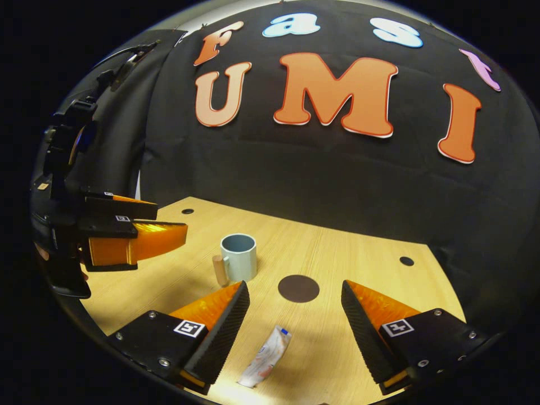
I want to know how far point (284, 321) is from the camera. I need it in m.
Roughly 0.257 m
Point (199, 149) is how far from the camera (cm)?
Roughly 73.0 cm
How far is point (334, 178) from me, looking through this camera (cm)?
Roughly 52.2 cm
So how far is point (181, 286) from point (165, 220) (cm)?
Roughly 39.7 cm
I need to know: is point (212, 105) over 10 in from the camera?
Yes
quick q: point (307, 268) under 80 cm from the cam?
Yes
